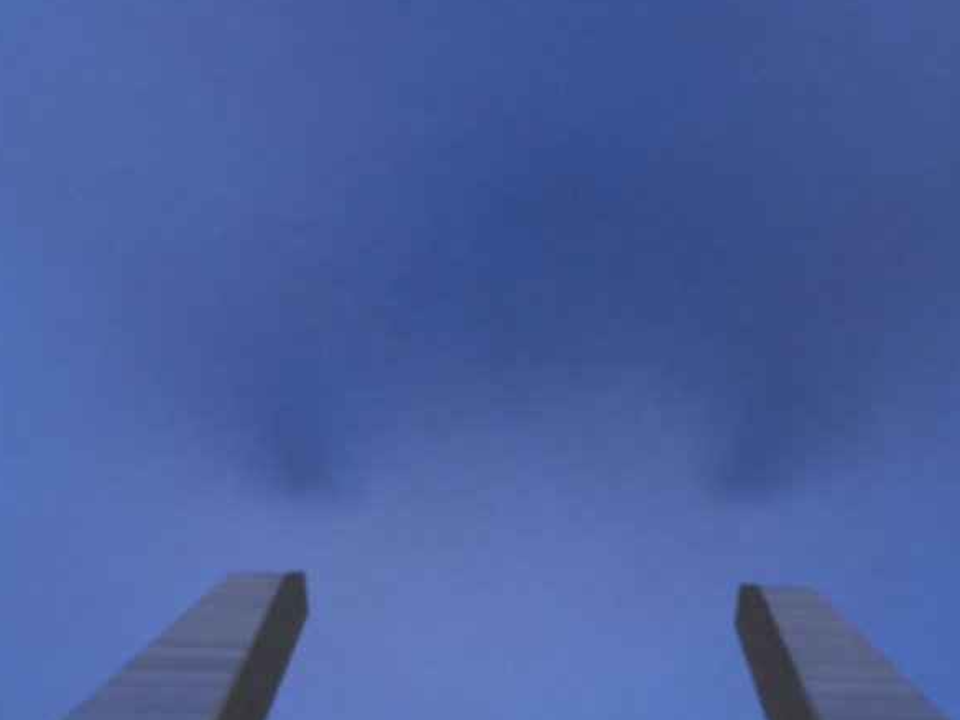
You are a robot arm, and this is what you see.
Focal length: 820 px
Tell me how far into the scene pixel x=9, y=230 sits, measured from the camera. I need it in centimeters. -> Roughly 9 cm.
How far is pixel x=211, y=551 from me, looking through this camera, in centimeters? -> Roughly 11 cm.
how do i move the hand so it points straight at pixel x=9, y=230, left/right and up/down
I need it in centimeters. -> Left 6 cm, up 4 cm.
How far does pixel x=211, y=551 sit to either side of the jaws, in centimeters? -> Left 4 cm.
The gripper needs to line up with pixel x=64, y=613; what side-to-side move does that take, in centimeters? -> Left 6 cm.
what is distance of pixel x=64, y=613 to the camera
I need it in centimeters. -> Roughly 11 cm.
